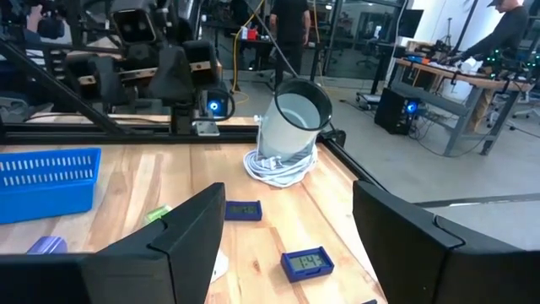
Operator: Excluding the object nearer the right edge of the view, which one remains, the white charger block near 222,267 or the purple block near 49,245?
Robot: The purple block.
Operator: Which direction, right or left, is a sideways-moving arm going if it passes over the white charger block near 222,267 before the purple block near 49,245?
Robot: Left.
